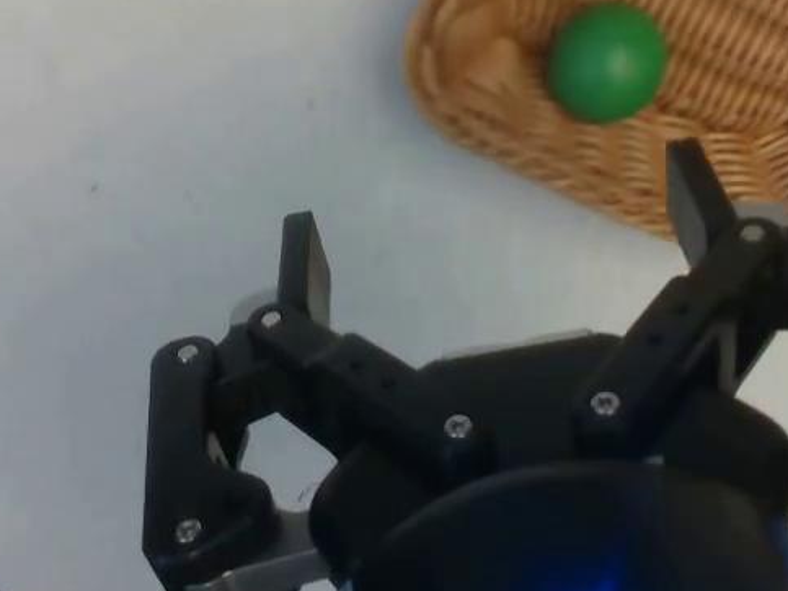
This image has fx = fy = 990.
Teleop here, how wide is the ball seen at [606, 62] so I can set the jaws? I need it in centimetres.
4.2 cm
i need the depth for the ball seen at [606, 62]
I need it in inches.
14.1 in
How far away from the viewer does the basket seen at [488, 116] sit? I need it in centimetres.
36.6 cm
